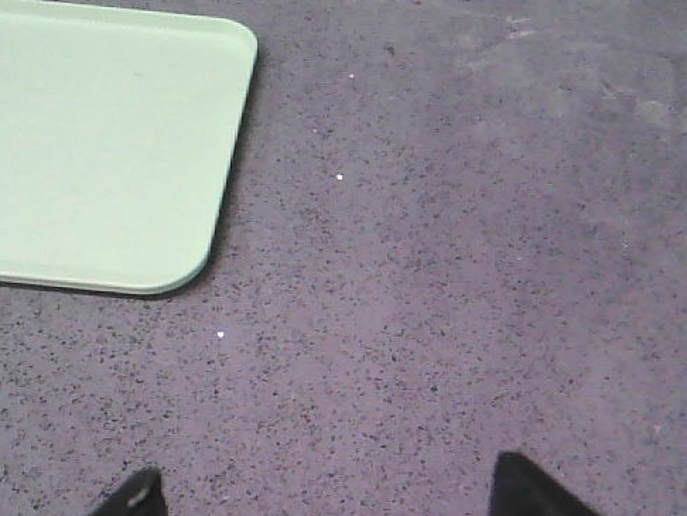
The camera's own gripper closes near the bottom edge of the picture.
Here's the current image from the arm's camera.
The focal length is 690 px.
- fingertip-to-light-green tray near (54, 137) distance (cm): 41.4
